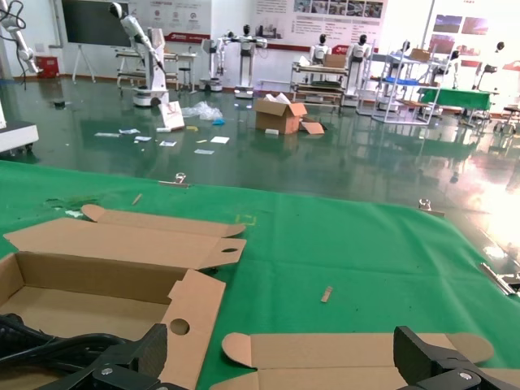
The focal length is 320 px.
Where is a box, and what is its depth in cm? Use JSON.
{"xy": [280, 117], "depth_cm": 392.5}
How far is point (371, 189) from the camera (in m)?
2.727
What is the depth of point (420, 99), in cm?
463.7
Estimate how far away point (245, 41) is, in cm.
516.7
